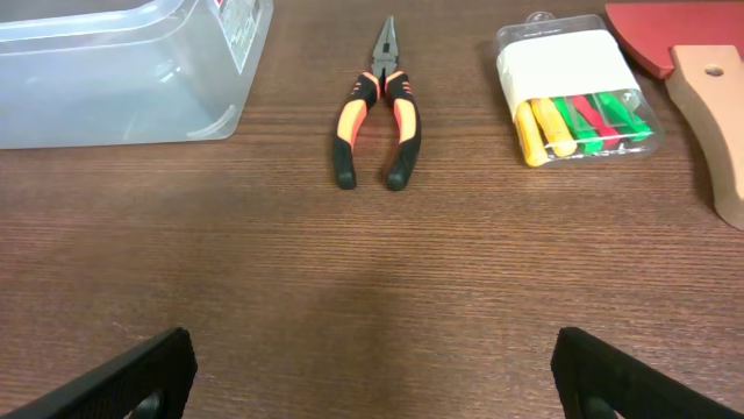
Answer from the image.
Before approaching the wooden handle, the arm must first move 20 centimetres right and 5 centimetres up.
Getting the TCP in line with the wooden-handled orange scraper takes 21 centimetres right and 7 centimetres up.
Measured sideways from the fingers, the position of the pliers is 1 centimetre right.
Along the gripper's pointing direction, the wooden handle lies ahead of the fingertips by 17 centimetres.
The pliers is at a depth of 26 centimetres.
The depth of the wooden-handled orange scraper is 25 centimetres.
